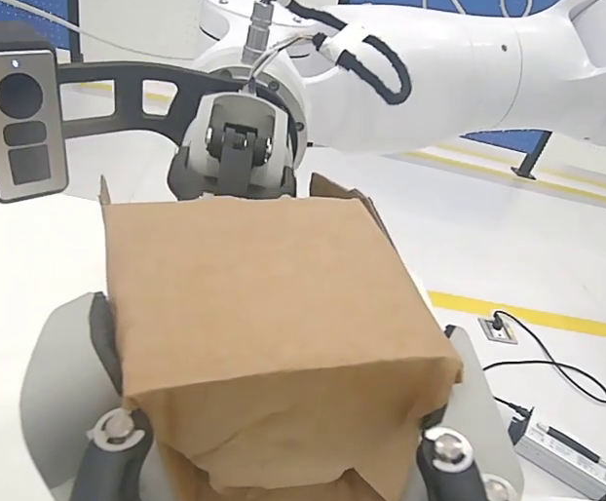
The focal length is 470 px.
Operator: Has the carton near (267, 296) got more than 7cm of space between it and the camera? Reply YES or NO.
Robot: YES
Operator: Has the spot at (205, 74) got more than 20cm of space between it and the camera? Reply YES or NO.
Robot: YES
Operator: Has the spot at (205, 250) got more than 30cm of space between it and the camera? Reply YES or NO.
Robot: NO
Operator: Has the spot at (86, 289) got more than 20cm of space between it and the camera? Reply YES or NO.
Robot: YES
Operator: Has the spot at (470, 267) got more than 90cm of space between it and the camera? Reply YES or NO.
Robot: YES
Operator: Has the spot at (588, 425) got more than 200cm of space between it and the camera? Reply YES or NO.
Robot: NO
